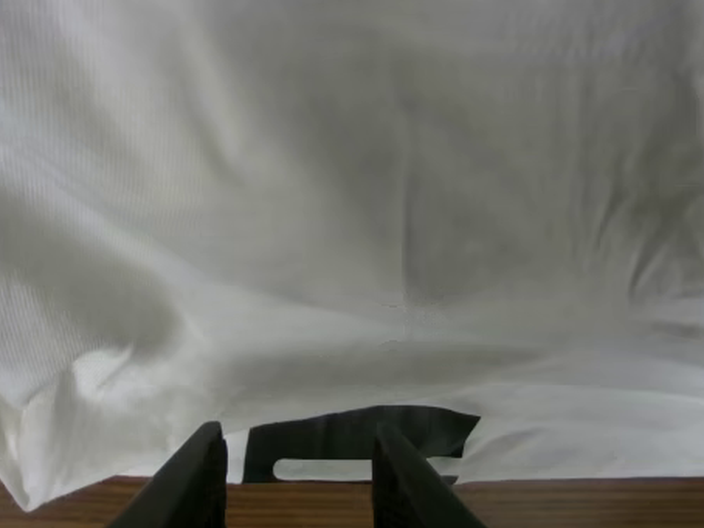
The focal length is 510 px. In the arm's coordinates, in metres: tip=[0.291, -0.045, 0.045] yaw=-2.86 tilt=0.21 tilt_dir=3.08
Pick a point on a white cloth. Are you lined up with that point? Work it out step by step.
White cloth: at (251, 205)
Going straight down, the gripper lands at: (259, 282)
Gap right in the picture ≈ -0.001 m
Gap up in the picture ≈ 0.024 m
Picture right, in the arm's axes = (cos(yaw), sin(yaw)) = (cos(-2.86), sin(-2.86)) = (-0.961, -0.278)
Picture up, in the arm's axes = (-sin(yaw), cos(yaw)) = (0.278, -0.961)
Move = gap right · picture right + gap up · picture up = -0.001 · (-0.961, -0.278) + 0.024 · (0.278, -0.961) = (0.008, -0.023) m
Target = tip + move = (0.291, -0.045) + (0.008, -0.023) = (0.299, -0.068) m
Length of the move = √(0.008² + (-0.023)²) = 0.024 m
Lined up (within 0.02 m)? 0.024 ≥ 0.02, so no
